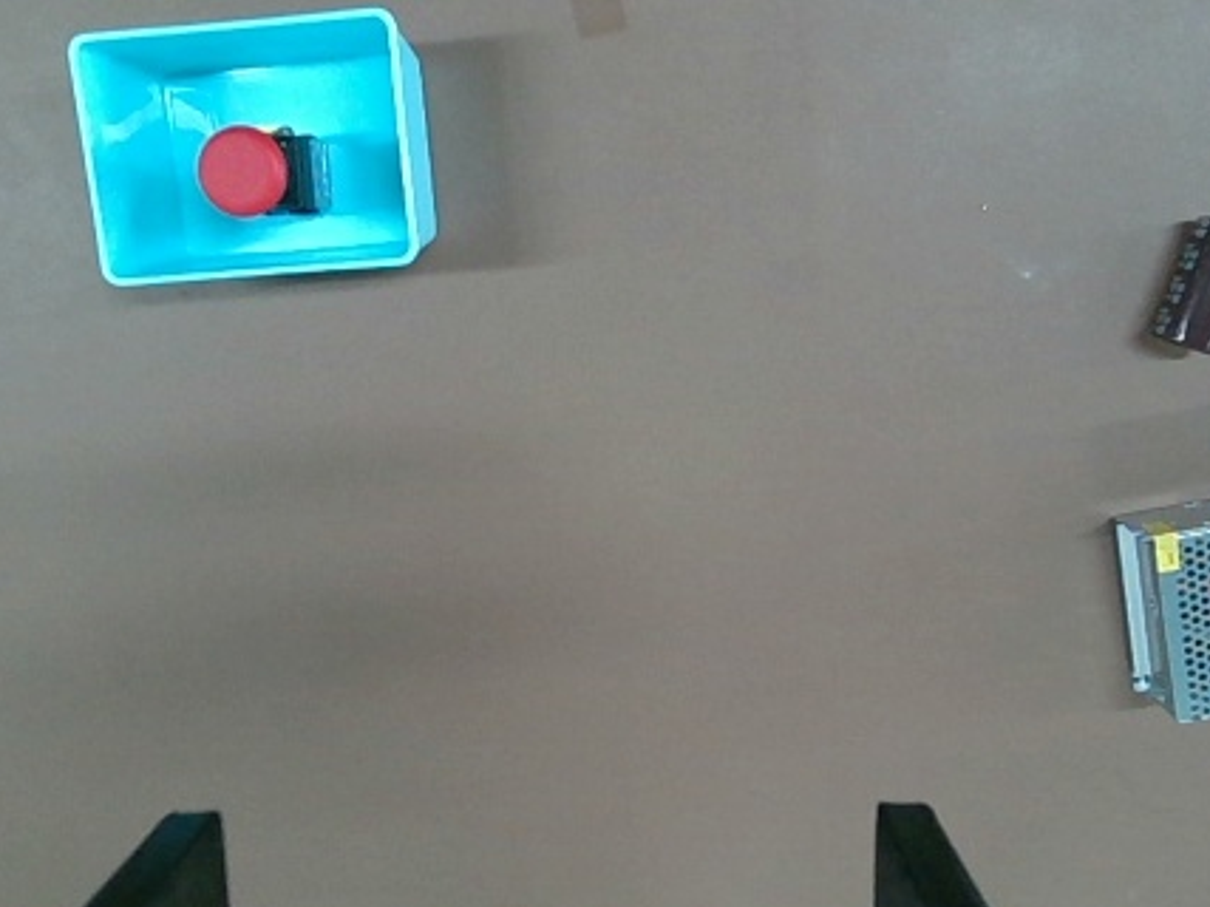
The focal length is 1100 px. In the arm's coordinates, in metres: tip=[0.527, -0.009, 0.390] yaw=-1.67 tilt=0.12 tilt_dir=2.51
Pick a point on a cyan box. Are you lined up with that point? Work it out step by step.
Cyan box: at (366, 92)
Where the gripper would land: (655, 389)
Gap right in the image ≈ -0.138 m
Gap up in the image ≈ 0.148 m
Image right, in the arm's axes = (cos(yaw), sin(yaw)) = (cos(-1.67), sin(-1.67)) = (-0.099, -0.995)
Image up, in the arm's axes = (-sin(yaw), cos(yaw)) = (0.995, -0.099)
Move = gap right × image right + gap up × image up = -0.138 × (-0.099, -0.995) + 0.148 × (0.995, -0.099) = (0.161, 0.123) m
Goal = tip + move = (0.527, -0.009) + (0.161, 0.123) = (0.688, 0.114) m
Distance to move = √(0.161² + 0.123²) = 0.203 m
Lined up (within 0.02 m)? 0.203 ≥ 0.02, so no
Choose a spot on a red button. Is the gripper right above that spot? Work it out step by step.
Red button: at (242, 171)
Where the gripper would land: (655, 389)
Gap right in the image ≈ -0.172 m
Gap up in the image ≈ 0.109 m
Image right, in the arm's axes = (cos(yaw), sin(yaw)) = (cos(-1.67), sin(-1.67)) = (-0.099, -0.995)
Image up, in the arm's axes = (-sin(yaw), cos(yaw)) = (0.995, -0.099)
Move = gap right × image right + gap up × image up = -0.172 × (-0.099, -0.995) + 0.109 × (0.995, -0.099) = (0.125, 0.160) m
Goal = tip + move = (0.527, -0.009) + (0.125, 0.160) = (0.652, 0.151) m
Distance to move = √(0.125² + 0.160²) = 0.203 m
Lined up (within 0.02 m)? 0.203 ≥ 0.02, so no
